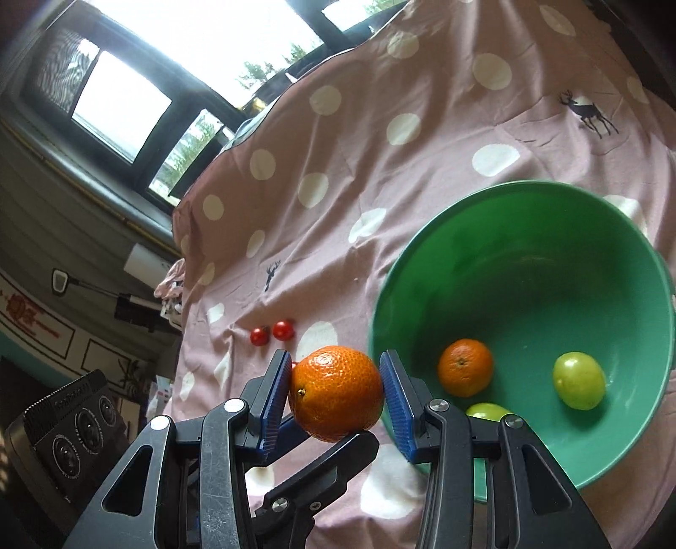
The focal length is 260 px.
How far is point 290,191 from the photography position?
0.486 m

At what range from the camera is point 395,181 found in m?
0.354

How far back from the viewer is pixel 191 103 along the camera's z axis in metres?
0.782

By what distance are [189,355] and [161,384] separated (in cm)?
62.5

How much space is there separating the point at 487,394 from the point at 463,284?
0.096 meters

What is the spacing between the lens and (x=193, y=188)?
22.86 inches

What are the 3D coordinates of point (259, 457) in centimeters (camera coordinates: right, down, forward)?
(-2.3, 5.1, 6.5)

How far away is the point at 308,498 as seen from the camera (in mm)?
72

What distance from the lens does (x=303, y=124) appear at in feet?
1.444

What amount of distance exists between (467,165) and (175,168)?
54.51 inches

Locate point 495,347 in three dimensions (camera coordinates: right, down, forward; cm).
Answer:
(12.5, 4.6, 17.5)

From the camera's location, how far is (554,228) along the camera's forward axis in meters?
0.143

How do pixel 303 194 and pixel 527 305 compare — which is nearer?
pixel 527 305

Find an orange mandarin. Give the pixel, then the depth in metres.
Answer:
(337, 391), 0.098 metres

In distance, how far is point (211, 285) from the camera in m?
0.615

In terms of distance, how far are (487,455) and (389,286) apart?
0.133 meters

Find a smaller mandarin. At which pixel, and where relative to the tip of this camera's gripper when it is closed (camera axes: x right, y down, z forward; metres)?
[465, 368], offset (0.086, 0.017, 0.028)

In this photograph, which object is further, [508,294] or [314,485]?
[508,294]

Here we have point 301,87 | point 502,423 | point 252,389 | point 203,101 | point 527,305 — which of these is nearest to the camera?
point 502,423
